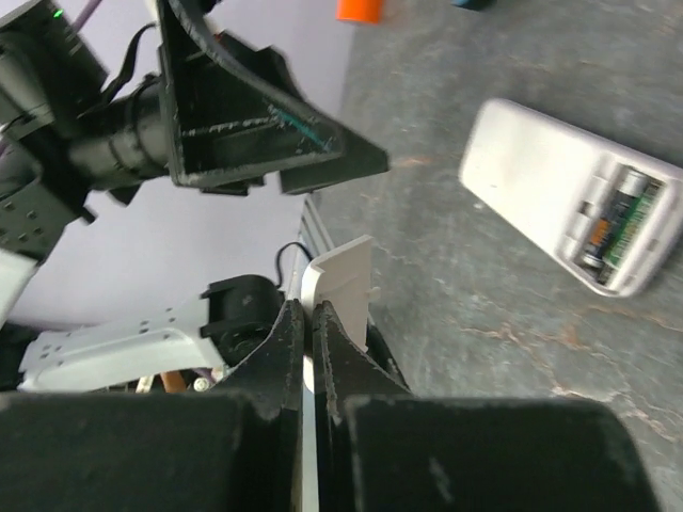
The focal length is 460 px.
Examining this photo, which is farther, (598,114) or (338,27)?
(338,27)

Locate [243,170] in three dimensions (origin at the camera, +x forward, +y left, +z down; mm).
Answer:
(224, 48, -42)

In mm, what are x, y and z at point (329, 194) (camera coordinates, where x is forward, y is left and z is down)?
(631, 18, -84)

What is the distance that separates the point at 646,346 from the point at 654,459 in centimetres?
4.2

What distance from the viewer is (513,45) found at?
277 mm

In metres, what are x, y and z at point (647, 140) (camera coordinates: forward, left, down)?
(0.193, -0.124, -0.047)

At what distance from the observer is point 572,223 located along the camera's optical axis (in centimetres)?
20.4

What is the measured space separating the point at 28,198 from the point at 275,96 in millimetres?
196

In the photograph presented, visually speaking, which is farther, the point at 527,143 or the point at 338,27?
the point at 338,27

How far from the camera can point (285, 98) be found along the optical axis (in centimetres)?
21.6

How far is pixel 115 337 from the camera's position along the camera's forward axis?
1.445ft

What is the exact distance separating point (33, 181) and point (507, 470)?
0.339 meters

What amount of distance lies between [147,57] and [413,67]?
38.9 cm

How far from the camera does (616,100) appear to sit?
208 millimetres

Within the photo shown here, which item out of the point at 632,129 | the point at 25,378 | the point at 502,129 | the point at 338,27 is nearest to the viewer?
the point at 632,129

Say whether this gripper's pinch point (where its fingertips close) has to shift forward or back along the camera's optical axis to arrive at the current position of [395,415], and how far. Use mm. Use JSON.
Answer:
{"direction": "back", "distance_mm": 115}

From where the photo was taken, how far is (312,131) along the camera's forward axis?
215mm

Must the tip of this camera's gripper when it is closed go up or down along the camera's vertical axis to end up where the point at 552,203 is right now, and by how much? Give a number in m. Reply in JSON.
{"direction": "up", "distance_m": 0.041}

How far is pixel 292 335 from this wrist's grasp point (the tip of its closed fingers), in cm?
3.8

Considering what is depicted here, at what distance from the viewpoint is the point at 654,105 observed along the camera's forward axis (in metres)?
0.191

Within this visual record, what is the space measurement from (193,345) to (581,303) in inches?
13.28

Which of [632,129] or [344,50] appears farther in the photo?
[344,50]

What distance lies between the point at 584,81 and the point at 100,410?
0.253 metres

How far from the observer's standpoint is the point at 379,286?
0.448 meters

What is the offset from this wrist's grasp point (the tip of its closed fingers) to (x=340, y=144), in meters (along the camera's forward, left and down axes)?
(0.064, -0.010, -0.069)

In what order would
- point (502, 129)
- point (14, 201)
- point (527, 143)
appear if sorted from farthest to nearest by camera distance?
point (14, 201), point (502, 129), point (527, 143)

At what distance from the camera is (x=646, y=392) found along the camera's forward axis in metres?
0.186
